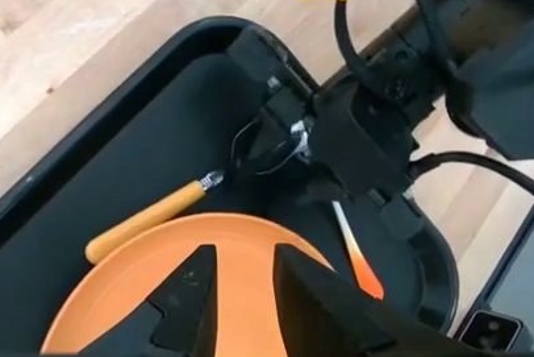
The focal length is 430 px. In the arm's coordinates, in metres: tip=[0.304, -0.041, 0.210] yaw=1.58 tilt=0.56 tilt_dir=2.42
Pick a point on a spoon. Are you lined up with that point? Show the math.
Spoon: at (145, 220)
Where the gripper would land: (110, 234)
Gap right in the image ≈ 0.024 m
Gap up in the image ≈ 0.010 m
Image right, in the arm's axes = (cos(yaw), sin(yaw)) = (cos(1.58), sin(1.58)) = (-0.009, 1.000)
Image up, in the arm's axes = (-sin(yaw), cos(yaw)) = (-1.000, -0.009)
Move = gap right * image right + gap up * image up = 0.024 * (-0.009, 1.000) + 0.010 * (-1.000, -0.009) = (-0.010, 0.024) m
New position = tip + move = (0.304, -0.041) + (-0.010, 0.024) = (0.294, -0.017) m
Distance to move = sqrt((-0.010)^2 + 0.024^2) = 0.026 m
Lined up (within 0.02 m)? 0.026 >= 0.02, so no
